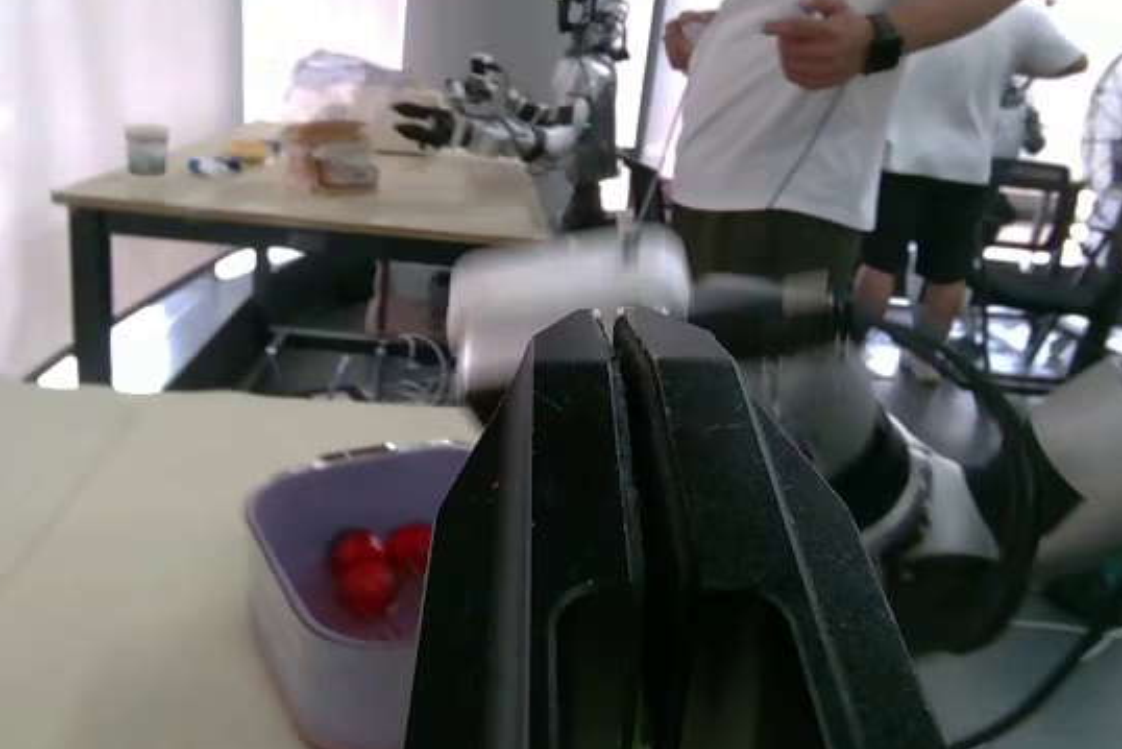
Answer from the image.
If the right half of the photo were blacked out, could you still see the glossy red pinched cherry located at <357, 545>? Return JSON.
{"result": "yes"}
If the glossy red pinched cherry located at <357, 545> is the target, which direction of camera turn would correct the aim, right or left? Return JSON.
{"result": "left"}
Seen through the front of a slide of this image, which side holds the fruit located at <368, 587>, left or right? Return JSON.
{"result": "left"}
